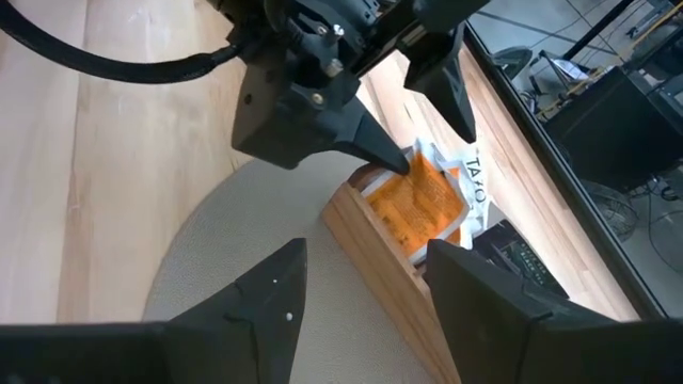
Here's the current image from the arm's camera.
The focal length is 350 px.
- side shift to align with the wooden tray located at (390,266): Right by 2.6 cm.
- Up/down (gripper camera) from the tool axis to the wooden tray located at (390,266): Down.
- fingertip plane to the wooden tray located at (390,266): 12.0 cm.
